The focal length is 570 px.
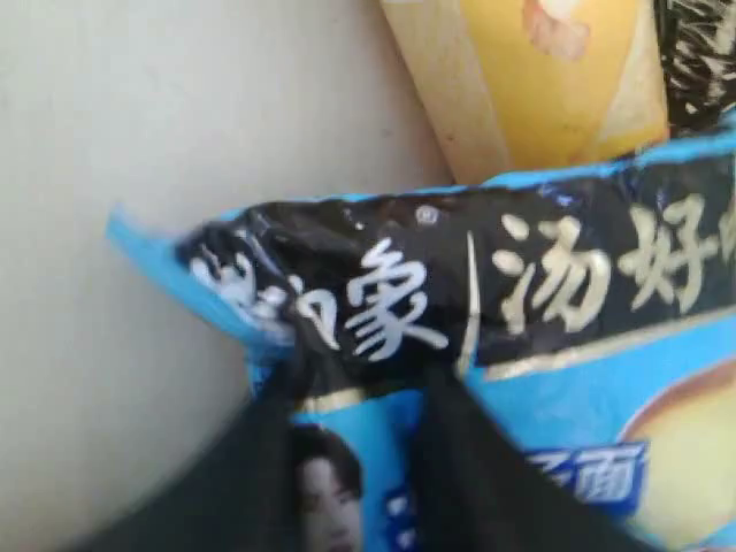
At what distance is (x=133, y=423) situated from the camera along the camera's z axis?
0.145m

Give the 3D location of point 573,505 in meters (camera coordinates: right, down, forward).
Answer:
(0.025, 0.031, 0.070)

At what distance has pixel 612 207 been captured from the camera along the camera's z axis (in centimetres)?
10.3

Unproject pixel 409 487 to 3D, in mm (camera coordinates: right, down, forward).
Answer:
(8, 41, 99)

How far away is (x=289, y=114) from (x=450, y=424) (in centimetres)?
10.1

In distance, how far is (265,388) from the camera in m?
0.101

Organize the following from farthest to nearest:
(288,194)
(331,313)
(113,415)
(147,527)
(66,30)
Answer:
1. (288,194)
2. (113,415)
3. (66,30)
4. (331,313)
5. (147,527)

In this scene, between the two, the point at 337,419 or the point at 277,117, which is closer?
the point at 337,419

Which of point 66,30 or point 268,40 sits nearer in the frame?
point 66,30

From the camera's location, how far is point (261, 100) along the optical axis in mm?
152

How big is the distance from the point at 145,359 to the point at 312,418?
2.73 inches

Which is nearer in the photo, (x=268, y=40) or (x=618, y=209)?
(x=618, y=209)

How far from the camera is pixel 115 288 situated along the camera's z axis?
5.36 inches

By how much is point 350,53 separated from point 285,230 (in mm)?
96

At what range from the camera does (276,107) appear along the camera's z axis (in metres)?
0.155

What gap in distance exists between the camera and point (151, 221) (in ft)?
0.453

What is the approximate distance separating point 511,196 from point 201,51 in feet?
0.282

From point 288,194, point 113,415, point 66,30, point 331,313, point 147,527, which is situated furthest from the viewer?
point 288,194

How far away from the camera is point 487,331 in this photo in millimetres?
98

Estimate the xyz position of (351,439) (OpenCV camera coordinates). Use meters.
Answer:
(-0.002, 0.031, 0.093)

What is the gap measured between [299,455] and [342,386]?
1.3 centimetres

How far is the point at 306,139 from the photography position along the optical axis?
0.163 metres
